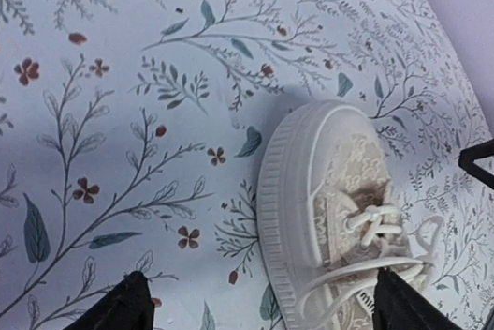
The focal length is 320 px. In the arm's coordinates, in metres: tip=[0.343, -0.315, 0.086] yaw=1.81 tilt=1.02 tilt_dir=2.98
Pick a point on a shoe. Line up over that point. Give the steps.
Shoe: pixel (326, 217)
Going straight down, the gripper lands at: (181, 281)
Offset right in the image ≈ 0.063 m
Offset up in the image ≈ 0.036 m
Image right, in the arm's axes = (cos(yaw), sin(yaw)) = (cos(1.81), sin(1.81)) = (-0.237, 0.972)
Image up, in the arm's axes = (-sin(yaw), cos(yaw)) = (-0.972, -0.237)
Move = offset right · image right + offset up · image up = 0.063 · (-0.237, 0.972) + 0.036 · (-0.972, -0.237) = (-0.050, 0.053) m
Target = tip + move = (0.343, -0.315) + (-0.050, 0.053) = (0.293, -0.262) m
Distance to move = √((-0.050)² + 0.053²) = 0.073 m
Lined up already (within 0.02 m)? 0.073 ≥ 0.02, so no
